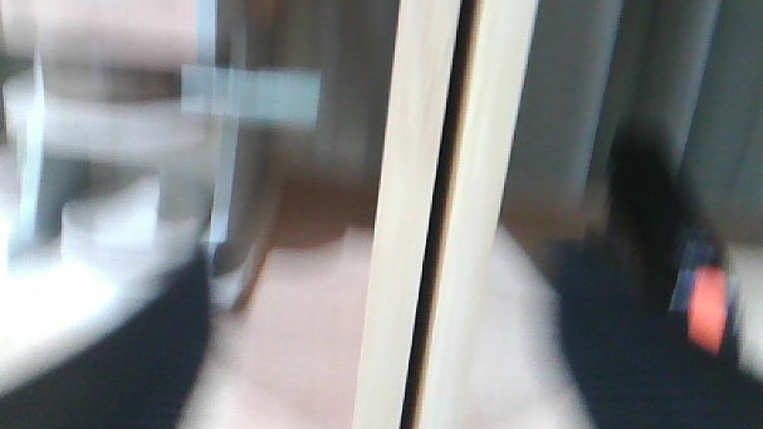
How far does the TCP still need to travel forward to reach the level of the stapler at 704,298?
151 mm
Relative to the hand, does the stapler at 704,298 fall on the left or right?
right
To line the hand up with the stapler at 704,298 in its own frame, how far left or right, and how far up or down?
right by 157 mm, down by 120 mm
